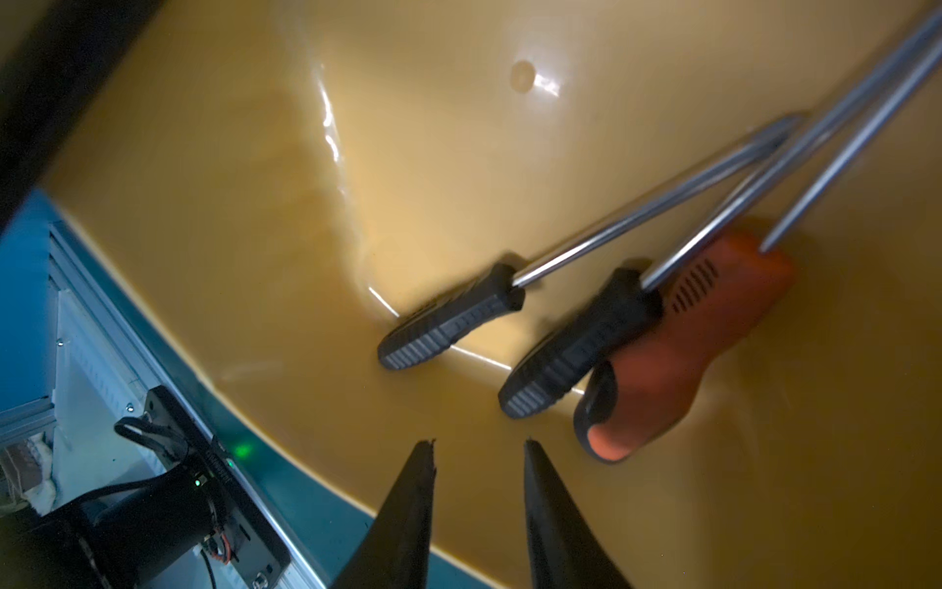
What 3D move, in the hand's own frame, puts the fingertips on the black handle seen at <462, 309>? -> 0.3 cm left / 3.1 cm up / 3.6 cm forward
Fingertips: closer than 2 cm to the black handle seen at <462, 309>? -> no
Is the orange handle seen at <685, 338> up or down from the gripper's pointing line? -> up
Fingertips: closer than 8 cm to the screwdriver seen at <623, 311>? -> yes
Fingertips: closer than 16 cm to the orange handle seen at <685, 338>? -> yes
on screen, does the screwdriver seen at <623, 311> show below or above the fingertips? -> above
